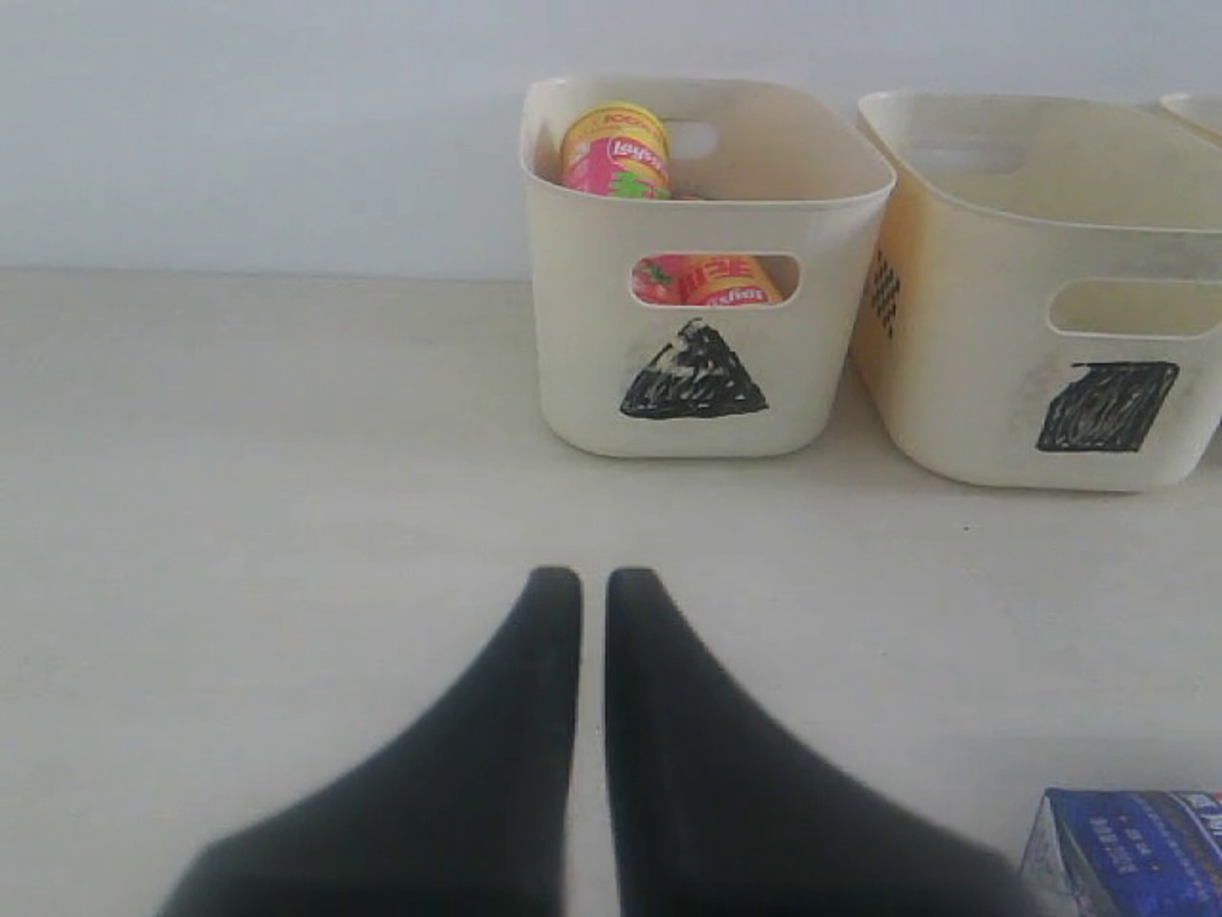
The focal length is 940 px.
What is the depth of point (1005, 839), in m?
0.314
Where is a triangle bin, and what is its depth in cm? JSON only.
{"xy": [695, 371], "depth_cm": 45.4}
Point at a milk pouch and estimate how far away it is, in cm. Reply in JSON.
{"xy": [1133, 851], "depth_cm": 25.9}
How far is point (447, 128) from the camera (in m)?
0.626
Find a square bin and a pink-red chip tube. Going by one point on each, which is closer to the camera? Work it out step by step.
Square bin: at (1110, 405), depth ≈ 44.4 cm
Pink-red chip tube: at (615, 148), depth ≈ 56.1 cm
Depths: 44.4 < 56.1
Closer to the camera: square bin
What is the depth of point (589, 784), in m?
0.330
